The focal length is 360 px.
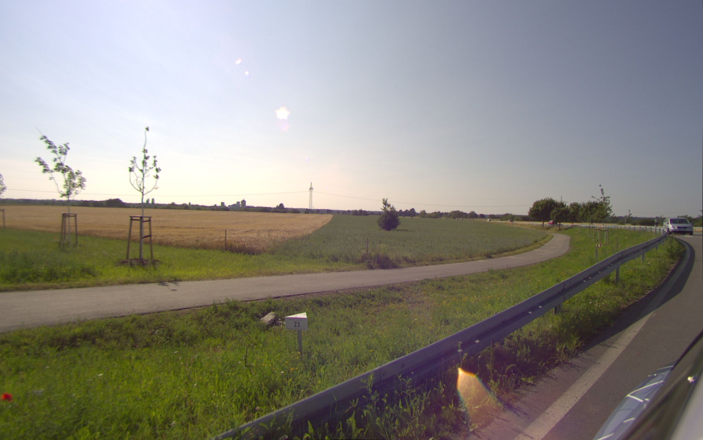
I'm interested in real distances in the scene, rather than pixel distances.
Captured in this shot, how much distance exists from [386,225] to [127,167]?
6373cm

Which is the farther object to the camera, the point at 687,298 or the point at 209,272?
the point at 209,272

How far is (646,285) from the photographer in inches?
312

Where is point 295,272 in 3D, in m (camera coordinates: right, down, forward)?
(-1.81, 1.96, 12.93)

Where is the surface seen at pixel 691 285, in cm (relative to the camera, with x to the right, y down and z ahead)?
(756, 147, 798)

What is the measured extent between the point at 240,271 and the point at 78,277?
14.9 ft

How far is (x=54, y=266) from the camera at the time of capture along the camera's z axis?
1009cm

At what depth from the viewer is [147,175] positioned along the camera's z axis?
14.3 meters

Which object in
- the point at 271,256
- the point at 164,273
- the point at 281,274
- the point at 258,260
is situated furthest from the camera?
the point at 271,256

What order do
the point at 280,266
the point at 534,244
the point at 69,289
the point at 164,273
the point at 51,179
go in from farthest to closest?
the point at 534,244, the point at 51,179, the point at 280,266, the point at 164,273, the point at 69,289

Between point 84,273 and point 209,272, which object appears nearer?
point 84,273

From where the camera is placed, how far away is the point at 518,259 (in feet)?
81.2

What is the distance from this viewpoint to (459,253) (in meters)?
24.8

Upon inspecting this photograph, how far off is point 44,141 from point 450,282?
21.8 metres

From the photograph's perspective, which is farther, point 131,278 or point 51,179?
point 51,179

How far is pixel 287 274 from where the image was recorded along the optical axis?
41.4ft

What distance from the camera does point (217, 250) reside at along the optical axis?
18713mm

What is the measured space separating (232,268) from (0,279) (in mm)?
6031

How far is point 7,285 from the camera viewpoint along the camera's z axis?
846 cm

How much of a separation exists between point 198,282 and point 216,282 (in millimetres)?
474

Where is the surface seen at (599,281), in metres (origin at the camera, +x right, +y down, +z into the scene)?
(5.55, 1.38, 7.97)

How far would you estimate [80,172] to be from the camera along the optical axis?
67.9 feet

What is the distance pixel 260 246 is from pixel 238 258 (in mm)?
2437
